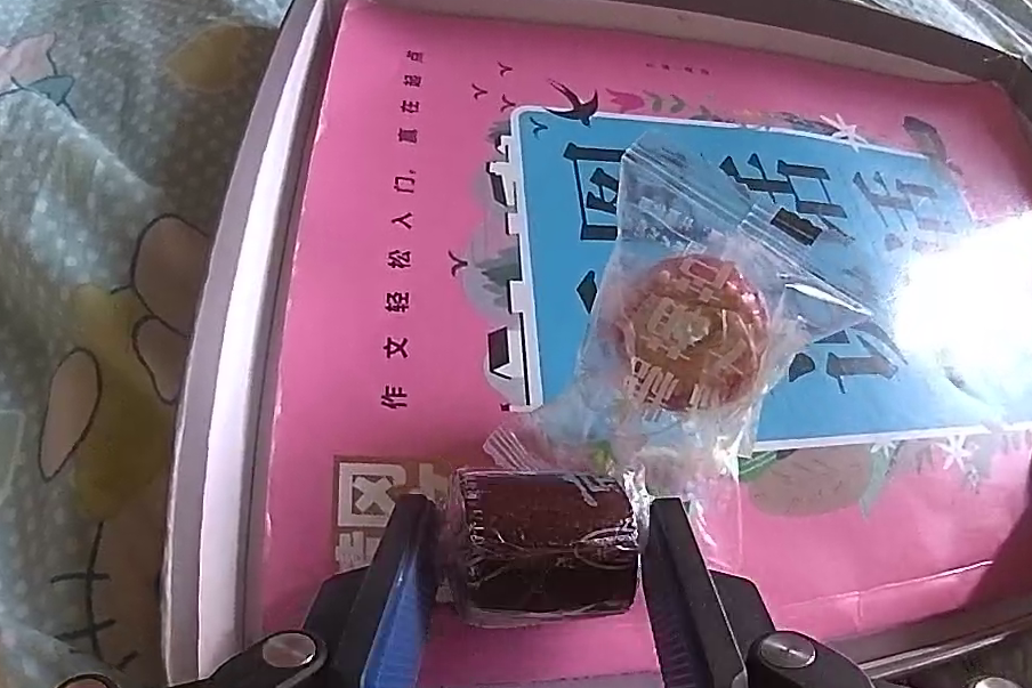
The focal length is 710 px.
Operator: Is the brown sweet at x=690, y=329 too wide for the jaws at an opening of 50 mm? Write 1 for yes and 0 for no.
Robot: 0
Operator: which way must the brown sweet at x=690, y=329 travel sideways to end up centred in the photo?
Robot: Left
